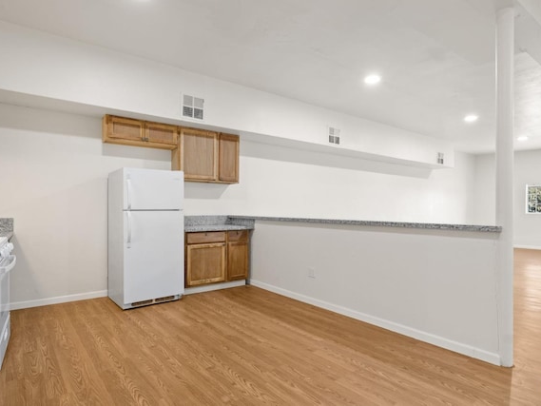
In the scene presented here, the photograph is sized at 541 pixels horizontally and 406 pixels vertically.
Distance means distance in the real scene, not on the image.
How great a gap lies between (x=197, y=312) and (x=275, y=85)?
3.21 metres

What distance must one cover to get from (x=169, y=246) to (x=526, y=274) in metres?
5.86

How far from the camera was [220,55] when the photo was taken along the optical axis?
4.01 m

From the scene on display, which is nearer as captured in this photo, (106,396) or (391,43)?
(106,396)

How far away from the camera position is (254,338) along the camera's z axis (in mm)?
3034

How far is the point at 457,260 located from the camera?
2.75m

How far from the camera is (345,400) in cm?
205

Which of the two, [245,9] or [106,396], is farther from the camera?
[245,9]

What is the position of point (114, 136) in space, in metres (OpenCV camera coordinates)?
(-1.86, -0.79, 4.14)

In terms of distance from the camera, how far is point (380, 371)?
95.1 inches

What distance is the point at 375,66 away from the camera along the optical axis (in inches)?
165

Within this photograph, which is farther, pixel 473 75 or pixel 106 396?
pixel 473 75

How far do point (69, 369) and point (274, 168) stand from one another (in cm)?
424

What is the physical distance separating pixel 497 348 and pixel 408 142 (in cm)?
579

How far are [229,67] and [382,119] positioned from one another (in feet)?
11.8

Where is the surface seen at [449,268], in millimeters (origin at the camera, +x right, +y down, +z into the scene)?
(1463, 536, 2804)

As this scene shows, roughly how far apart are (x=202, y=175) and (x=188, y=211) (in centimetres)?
61

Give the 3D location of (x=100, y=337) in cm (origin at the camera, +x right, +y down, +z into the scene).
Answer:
(-149, 118, 305)

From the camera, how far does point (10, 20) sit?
10.9ft

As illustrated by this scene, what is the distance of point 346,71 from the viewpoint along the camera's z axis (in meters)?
4.38

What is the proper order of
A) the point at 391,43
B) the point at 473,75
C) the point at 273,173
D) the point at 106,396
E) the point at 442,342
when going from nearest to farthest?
1. the point at 106,396
2. the point at 442,342
3. the point at 391,43
4. the point at 473,75
5. the point at 273,173

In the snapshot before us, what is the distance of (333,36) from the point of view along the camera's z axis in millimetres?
3504

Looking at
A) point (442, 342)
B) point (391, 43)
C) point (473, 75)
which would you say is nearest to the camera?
point (442, 342)
